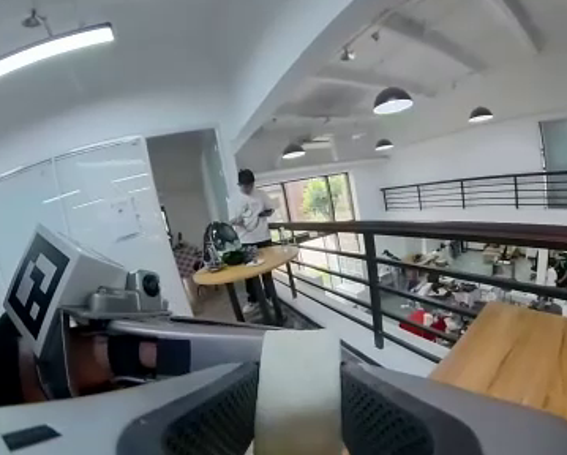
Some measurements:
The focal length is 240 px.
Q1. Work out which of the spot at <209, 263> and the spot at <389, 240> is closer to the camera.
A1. spot at <209, 263>

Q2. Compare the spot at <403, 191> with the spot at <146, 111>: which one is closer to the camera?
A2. spot at <146, 111>

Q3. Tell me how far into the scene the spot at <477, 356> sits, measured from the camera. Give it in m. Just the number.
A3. 0.44

